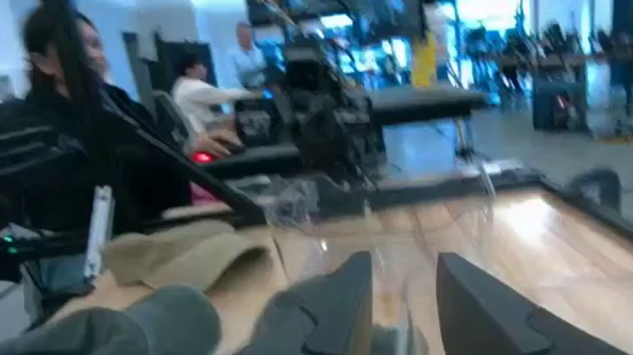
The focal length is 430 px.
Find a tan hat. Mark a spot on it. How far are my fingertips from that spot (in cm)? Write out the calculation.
Where the fingertips would meet: pixel (411, 269), depth ≈ 10.9 cm
Tan hat: pixel (185, 255), depth ≈ 59.4 cm
Ahead = object depth − fingertip depth = 59.4 − 10.9 = 48.5 cm
Right of the fingertips ≈ -26.5 cm
Down from the fingertips ≈ 6.4 cm
Total distance = √(ahead² + right² + down²) = √(48.5² + (-26.5)² + 6.4²) = 55.6 cm
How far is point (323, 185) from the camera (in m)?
0.76
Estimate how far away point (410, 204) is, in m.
0.77
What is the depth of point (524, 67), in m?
4.61
